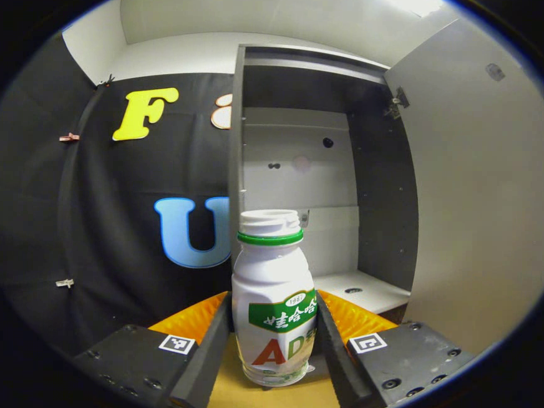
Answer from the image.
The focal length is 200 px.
Question: Order point <302, 97> and point <193, 152> by distance to the camera: which is closest?
Answer: point <302, 97>

Question: I'd like the distance from the camera to point <290, 294>. Roughly is fine.
Answer: about 0.10 m

Question: In the actual world, point <163, 279> is how far from point <290, 294>? Roughly is fine.
Answer: about 0.73 m

Question: Camera-to-point <279, 136> range? Roughly is fine.
Answer: about 0.59 m

Question: How far is it from point <193, 152> over to point <304, 209>? Roughly is fine.
Answer: about 0.49 m

Question: Now find how far point <302, 97> is from point <247, 263>. Roughly is fine.
Answer: about 0.56 m

Question: Find out if point <163, 279> is farther than 1.2 m from the camera
(yes/no)
Answer: no

